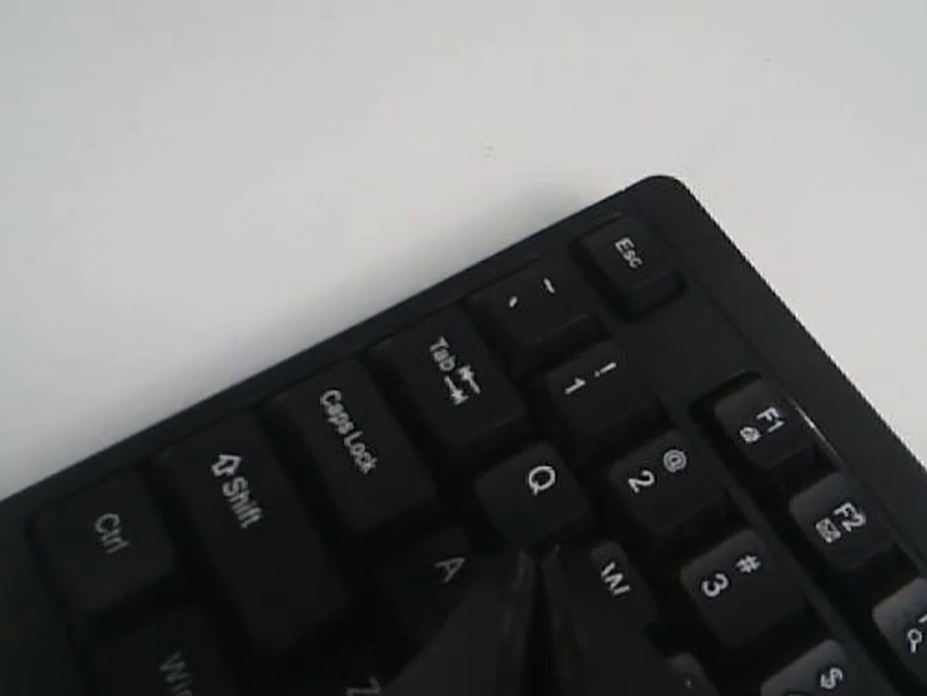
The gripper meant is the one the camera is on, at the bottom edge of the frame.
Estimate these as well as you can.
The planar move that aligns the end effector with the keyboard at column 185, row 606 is 2.0 inches left and 0.0 inches up.
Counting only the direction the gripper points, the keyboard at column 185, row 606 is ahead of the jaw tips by 0.6 inches.
